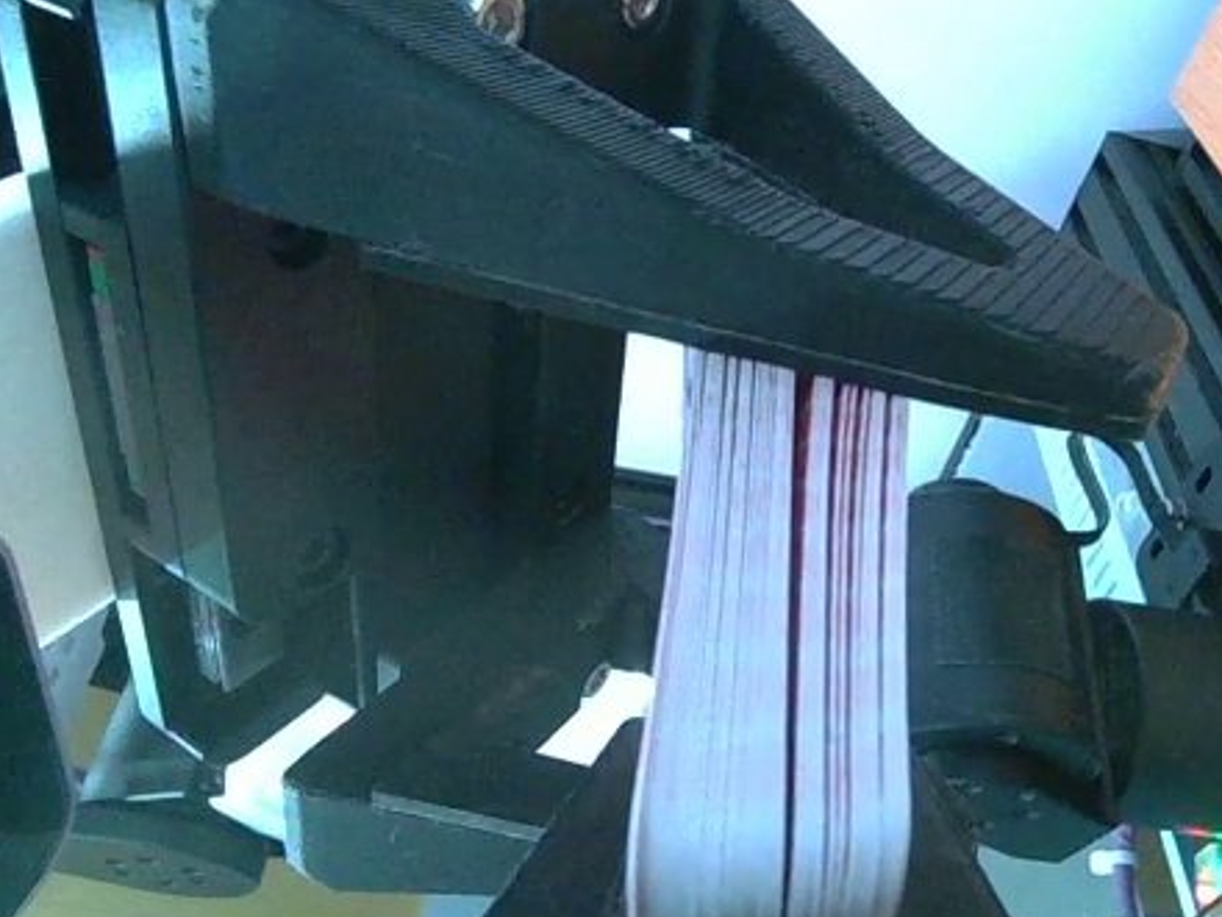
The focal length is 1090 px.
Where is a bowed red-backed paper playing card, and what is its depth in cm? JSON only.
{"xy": [770, 798], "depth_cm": 5.8}
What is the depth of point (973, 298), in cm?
8.3
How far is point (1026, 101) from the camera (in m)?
0.522
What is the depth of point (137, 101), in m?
0.087
